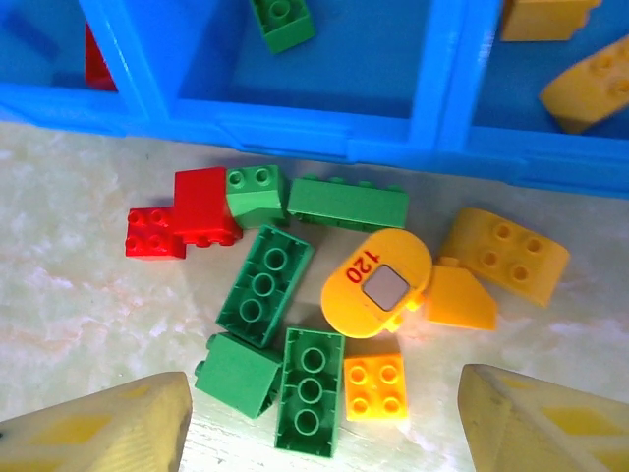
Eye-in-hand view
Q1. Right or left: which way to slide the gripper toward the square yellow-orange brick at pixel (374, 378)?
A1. right

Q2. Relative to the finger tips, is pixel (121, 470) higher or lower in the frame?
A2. lower

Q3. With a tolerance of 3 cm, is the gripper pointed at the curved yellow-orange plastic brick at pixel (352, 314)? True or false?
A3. false

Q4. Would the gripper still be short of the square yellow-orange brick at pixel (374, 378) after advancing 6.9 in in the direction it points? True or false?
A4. false

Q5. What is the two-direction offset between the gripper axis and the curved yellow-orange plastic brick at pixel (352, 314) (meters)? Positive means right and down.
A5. (0.016, 0.046)

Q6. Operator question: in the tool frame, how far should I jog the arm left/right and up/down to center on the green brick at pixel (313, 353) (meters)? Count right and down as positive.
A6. (-0.004, 0.076)

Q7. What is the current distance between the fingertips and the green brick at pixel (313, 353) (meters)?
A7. 0.123

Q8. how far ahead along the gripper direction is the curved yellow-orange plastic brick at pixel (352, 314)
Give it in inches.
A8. 3.6

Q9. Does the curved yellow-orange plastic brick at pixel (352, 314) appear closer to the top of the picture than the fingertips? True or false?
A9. true

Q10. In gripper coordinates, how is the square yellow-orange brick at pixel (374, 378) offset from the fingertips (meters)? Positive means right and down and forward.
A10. (0.028, 0.079, 0.082)

